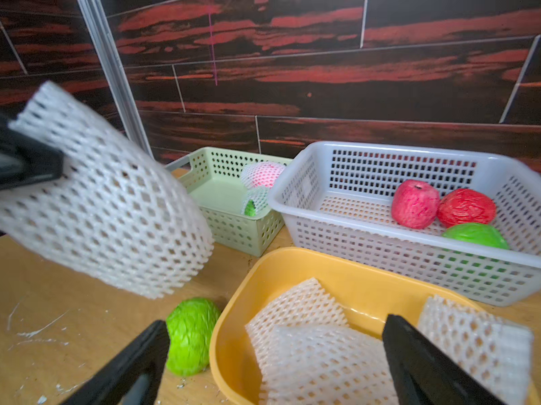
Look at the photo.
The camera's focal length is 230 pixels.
Question: Need to know: does aligning with the white basket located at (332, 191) require a leftward move of the jaws?
Answer: no

Question: How far are the gripper fingertips from the yellow tray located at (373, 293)?
Answer: 22.6 centimeters

Question: How much reach is still needed along the approach axis to get level with the white basket?
Answer: 40.7 centimeters

